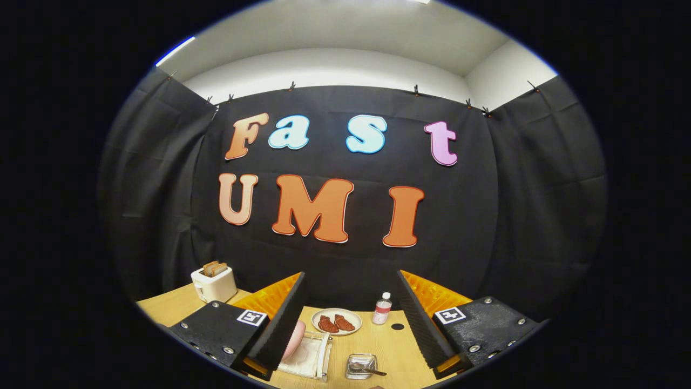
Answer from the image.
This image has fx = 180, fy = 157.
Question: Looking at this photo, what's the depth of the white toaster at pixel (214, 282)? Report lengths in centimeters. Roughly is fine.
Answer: Depth: 44 cm.

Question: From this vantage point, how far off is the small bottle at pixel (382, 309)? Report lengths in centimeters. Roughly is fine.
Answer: It's roughly 52 cm from the lens.

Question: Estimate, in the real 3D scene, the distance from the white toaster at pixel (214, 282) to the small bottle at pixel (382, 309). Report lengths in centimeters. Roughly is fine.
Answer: I'd say 64 cm.

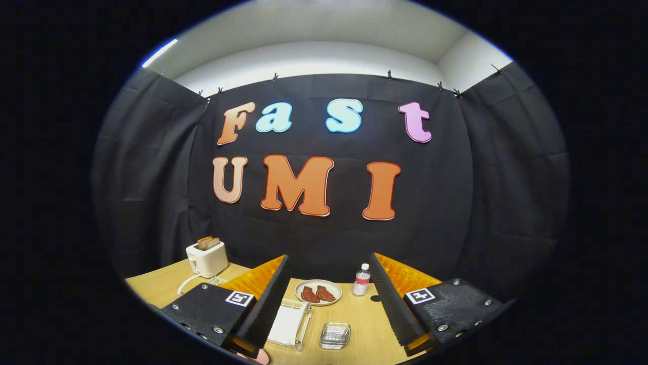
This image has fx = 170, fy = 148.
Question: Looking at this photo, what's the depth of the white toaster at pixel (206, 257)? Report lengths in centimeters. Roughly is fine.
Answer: Depth: 49 cm.

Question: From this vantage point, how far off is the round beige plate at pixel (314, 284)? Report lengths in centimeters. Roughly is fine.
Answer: It's roughly 61 cm from the lens.

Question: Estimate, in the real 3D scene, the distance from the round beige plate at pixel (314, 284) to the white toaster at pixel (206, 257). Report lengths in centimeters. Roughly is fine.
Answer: I'd say 48 cm.

